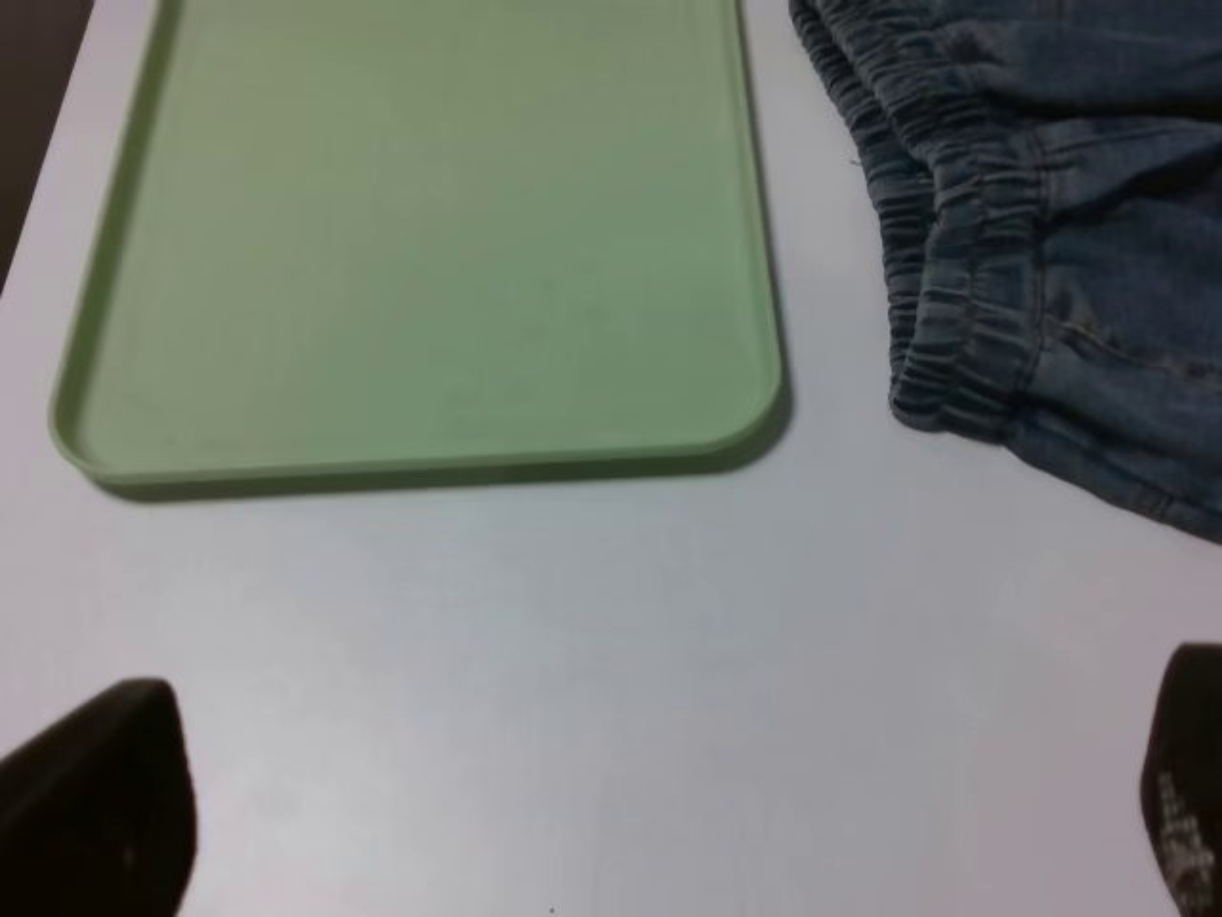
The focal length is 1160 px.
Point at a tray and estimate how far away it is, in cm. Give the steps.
Pixel: (413, 234)
Edge pixels: (94, 247), (760, 213)
Apparent span = sqrt((760 - 94)^2 + (247 - 213)^2) = 667 px
True span: about 27.6 cm
Depth = focal length * true span / apparent span = 1160 * 27.6 / 667 = 48.0 cm
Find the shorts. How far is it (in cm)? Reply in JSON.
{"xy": [1110, 214], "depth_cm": 41.6}
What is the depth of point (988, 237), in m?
0.409
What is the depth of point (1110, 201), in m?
0.414
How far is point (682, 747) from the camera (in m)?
0.357
